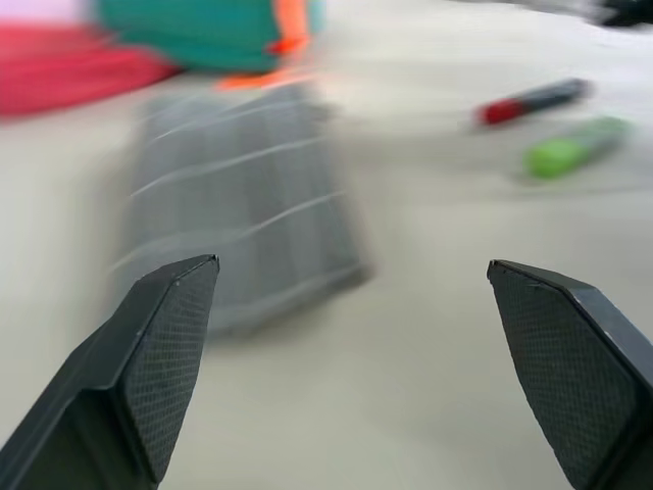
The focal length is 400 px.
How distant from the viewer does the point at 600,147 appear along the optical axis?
299 mm

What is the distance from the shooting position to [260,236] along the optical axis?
0.211 meters

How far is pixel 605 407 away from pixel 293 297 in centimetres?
14.1

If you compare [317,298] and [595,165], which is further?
[595,165]

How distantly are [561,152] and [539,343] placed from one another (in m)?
0.250

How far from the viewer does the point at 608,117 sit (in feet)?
1.092

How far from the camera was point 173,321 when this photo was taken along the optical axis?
0.236ft

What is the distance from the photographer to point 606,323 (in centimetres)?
6.4

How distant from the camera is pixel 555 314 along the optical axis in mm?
74

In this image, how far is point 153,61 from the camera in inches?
16.40

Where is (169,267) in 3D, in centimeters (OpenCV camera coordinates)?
(-3.2, 0.5, 8.4)

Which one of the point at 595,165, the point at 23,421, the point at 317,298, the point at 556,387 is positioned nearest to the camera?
the point at 23,421

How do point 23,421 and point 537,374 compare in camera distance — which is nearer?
point 23,421

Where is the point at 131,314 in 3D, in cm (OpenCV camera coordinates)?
(-3.2, 1.1, 6.7)

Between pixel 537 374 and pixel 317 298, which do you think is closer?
pixel 537 374

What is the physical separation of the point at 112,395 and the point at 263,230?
0.527ft

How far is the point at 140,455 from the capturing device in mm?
62

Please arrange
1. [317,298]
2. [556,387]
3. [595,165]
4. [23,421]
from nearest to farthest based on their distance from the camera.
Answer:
1. [23,421]
2. [556,387]
3. [317,298]
4. [595,165]

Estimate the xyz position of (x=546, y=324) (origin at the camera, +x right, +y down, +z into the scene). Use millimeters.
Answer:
(44, 15, 77)

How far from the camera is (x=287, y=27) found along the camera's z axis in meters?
0.406

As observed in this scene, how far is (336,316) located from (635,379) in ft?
0.437

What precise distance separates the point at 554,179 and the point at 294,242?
19.2cm
